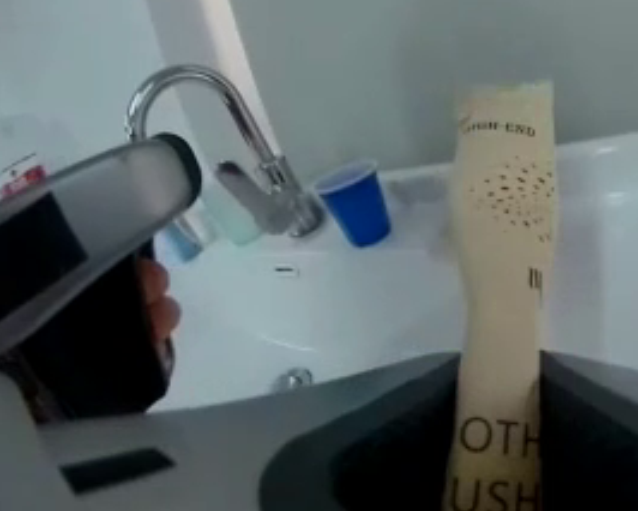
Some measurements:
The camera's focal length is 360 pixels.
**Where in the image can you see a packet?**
(502,233)

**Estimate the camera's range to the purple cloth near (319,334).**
Not in view

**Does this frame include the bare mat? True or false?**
False

